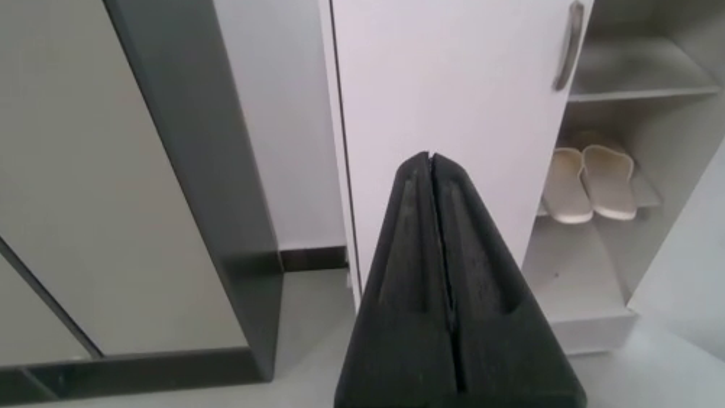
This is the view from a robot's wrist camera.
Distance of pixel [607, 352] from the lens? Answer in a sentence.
Pixel [607, 352] is at a depth of 86.6 cm.
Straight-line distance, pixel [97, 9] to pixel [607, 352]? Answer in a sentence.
distance from pixel [97, 9] to pixel [607, 352] is roughly 93.5 cm
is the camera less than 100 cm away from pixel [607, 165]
yes
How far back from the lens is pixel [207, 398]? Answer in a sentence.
In camera coordinates, pixel [207, 398] has a depth of 86.1 cm.
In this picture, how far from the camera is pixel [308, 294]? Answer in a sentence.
The camera depth at pixel [308, 294] is 99.7 cm.
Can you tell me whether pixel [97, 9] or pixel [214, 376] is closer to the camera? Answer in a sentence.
Pixel [97, 9] and pixel [214, 376] differ in depth, and the closer of them is pixel [97, 9].
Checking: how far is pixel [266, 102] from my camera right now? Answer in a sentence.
The depth of pixel [266, 102] is 76.8 cm.
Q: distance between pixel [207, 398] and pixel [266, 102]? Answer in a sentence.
Measured point to point, pixel [207, 398] and pixel [266, 102] are 53.0 cm apart.
